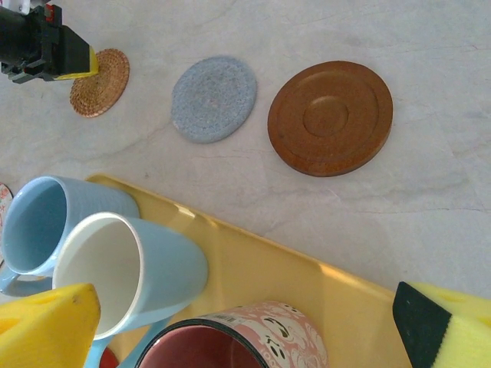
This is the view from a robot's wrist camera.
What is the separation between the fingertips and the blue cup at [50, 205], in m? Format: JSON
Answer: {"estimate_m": 0.300}
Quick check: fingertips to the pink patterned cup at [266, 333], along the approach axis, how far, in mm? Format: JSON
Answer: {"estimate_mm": 38}
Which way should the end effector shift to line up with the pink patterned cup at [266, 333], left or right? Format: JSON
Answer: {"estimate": "right"}
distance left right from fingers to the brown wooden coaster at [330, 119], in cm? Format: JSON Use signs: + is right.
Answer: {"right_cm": 7.7}
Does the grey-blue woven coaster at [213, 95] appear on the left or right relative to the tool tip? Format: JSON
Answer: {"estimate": "left"}
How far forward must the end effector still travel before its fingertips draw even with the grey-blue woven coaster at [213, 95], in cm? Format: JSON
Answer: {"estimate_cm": 27.2}
